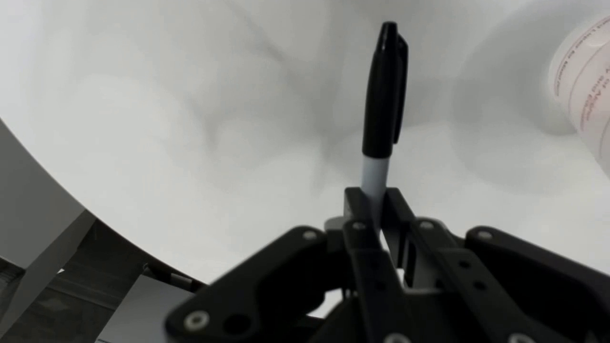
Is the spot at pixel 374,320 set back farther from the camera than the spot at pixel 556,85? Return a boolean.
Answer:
false
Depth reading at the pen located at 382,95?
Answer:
Estimated at 0.148 m.
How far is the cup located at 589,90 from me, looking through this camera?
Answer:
Roughly 0.168 m.
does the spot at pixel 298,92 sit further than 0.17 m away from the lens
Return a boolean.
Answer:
true
